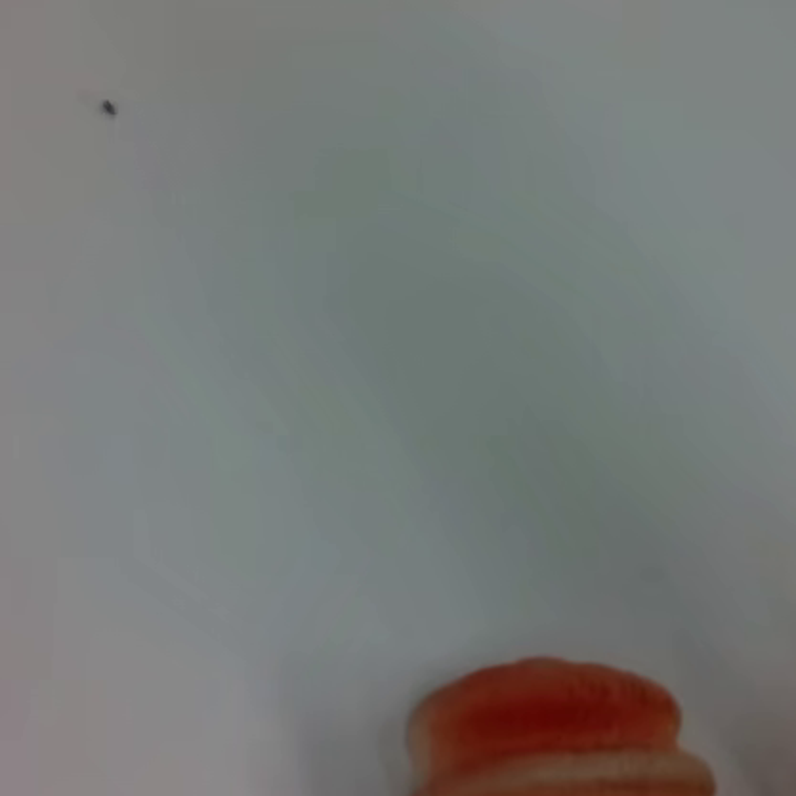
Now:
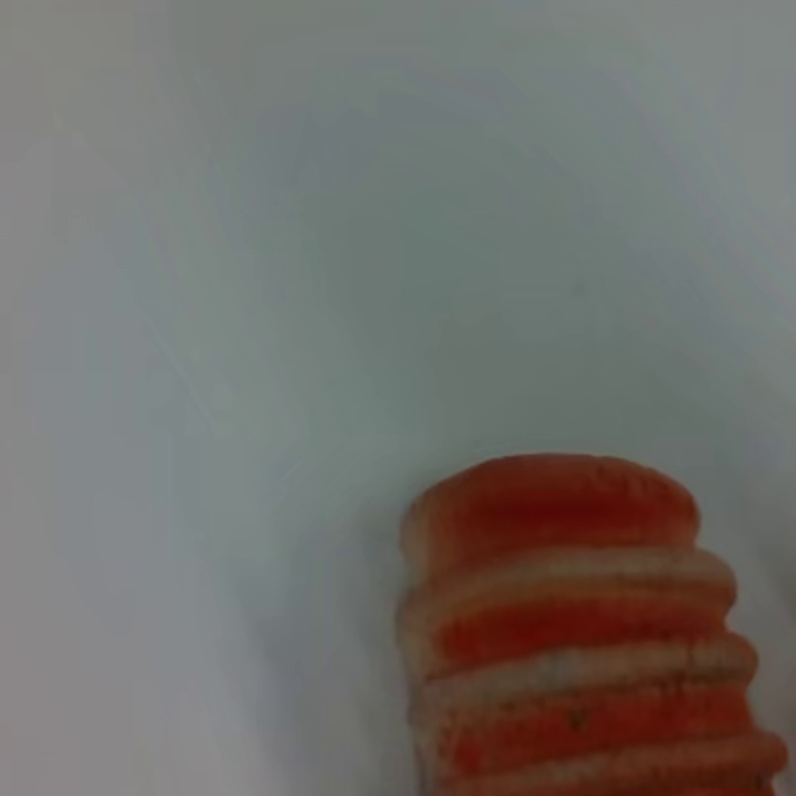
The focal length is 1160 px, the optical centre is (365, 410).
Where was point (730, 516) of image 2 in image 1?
[717, 701]
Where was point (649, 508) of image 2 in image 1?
[627, 711]
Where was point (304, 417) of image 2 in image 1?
[317, 624]
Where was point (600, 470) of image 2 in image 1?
[581, 676]
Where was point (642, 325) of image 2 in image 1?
[627, 520]
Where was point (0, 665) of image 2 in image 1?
out of view
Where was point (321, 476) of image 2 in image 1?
[333, 679]
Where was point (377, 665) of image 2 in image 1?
out of view
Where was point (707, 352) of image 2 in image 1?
[689, 542]
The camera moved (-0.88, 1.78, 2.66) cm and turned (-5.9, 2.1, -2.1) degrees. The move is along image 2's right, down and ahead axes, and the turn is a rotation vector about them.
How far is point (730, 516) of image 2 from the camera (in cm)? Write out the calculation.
Same point in image 1: (717, 701)
Lens distortion: small
Corrected for the turn = (717, 701) rotated by (5.9, -2.1, 2.1) degrees = (656, 586)
Disparity in x = 656 − 730 = -74 px
Pixels from centre = 656 − 365 = 291 px
Depth = (focal length × move right − pixels from centre × move ahead) / disparity = (1160 × (-0.88) − 291 × 2.66) / (-74) = (-1020.8 − 774.06) / (-74) = -1794.86 / (-74) = 24.3 cm
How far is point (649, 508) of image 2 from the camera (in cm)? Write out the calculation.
Same point in image 1: (627, 711)
Lens distortion: small
Corrected for the turn = (627, 711) rotated by (5.9, -2.1, 2.1) degrees = (569, 593)
Disparity in y = 593 − 508 = 85 px
Pixels from centre = 593 − 410 = 183 px
Depth = (focal length × move down − pixels from centre × move ahead) / disparity = (1160 × 1.78 − 183 × 2.66) / 85 = (2064.8 − 486.78) / 85 = 1578.02 / 85 = 18.6 cm
